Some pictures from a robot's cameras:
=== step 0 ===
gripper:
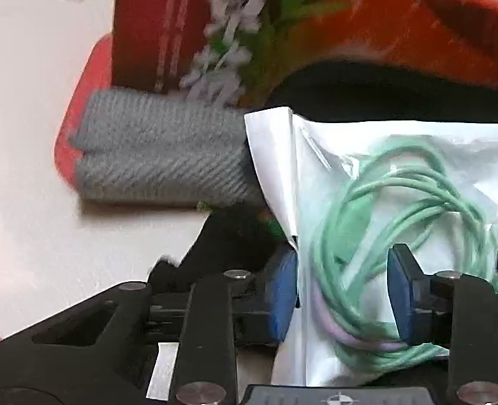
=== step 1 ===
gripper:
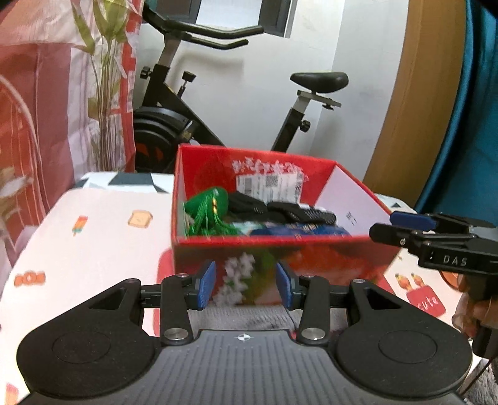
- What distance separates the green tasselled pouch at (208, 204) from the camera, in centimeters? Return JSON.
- {"estimate_cm": 30.5}
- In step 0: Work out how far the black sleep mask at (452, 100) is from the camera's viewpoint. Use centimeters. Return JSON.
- {"estimate_cm": 21.7}
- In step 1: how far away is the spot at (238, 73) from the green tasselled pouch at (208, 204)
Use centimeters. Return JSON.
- {"estimate_cm": 98.3}
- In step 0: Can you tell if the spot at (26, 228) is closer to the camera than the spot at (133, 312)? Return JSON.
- {"estimate": false}
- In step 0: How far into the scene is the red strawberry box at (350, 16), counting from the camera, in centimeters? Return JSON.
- {"estimate_cm": 22.5}
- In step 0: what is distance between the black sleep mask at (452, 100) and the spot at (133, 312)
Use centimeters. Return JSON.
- {"estimate_cm": 19.0}
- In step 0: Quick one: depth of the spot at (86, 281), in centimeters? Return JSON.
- {"estimate_cm": 21.1}
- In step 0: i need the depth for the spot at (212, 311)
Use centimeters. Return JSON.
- {"estimate_cm": 9.1}
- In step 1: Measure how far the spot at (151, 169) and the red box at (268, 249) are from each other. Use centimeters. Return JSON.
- {"estimate_cm": 86.1}
